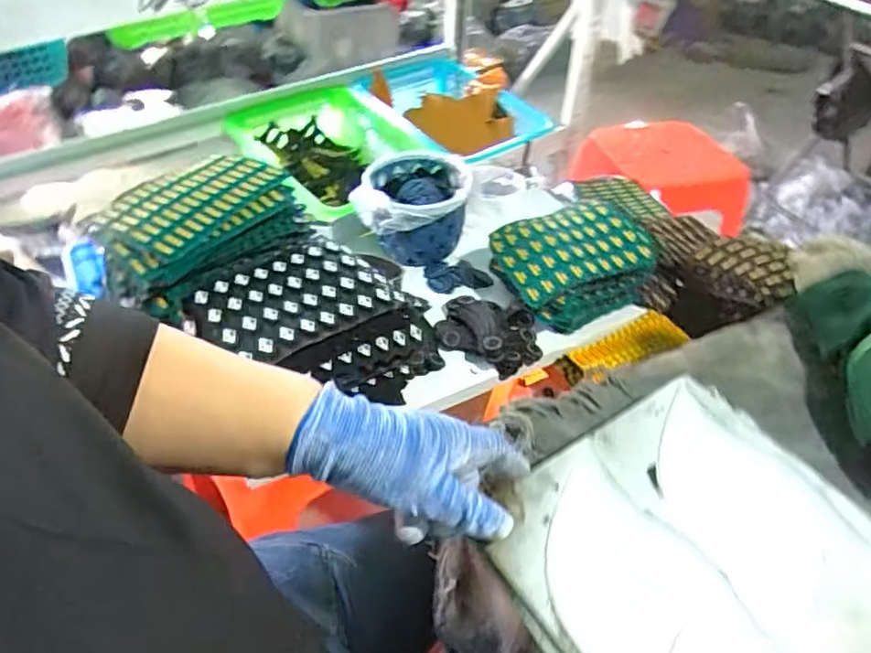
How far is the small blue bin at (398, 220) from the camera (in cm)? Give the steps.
Edge pixels: (349, 199), (469, 199)
Actual span ≈ 19.7 cm
Span in pixels = 469 - 349 = 120 px
Focal length ≈ 600 px
Depth = focal length × actual span / span in pixels = 600 × 19.7 / 120 = 98.5 cm
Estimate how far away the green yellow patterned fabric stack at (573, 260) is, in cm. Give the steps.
Edge pixels: (490, 267), (655, 267)
Actual span ≈ 25.0 cm
Span in pixels = 655 - 490 = 165 px
Depth = focal length × actual span / span in pixels = 600 × 25.0 / 165 = 90.9 cm
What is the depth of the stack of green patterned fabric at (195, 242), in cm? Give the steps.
Edge pixels: (108, 294), (283, 170)
Actual span ≈ 25.1 cm
Span in pixels = √((283 - 108)² + (294 - 170)²) = 214 px
Depth = focal length × actual span / span in pixels = 600 × 25.1 / 214 = 70.4 cm
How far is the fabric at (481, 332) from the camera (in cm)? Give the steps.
Edge pixels: (435, 337), (536, 337)
Actual span ≈ 14.3 cm
Span in pixels = 536 - 435 = 101 px
Depth = focal length × actual span / span in pixels = 600 × 14.3 / 101 = 85.0 cm
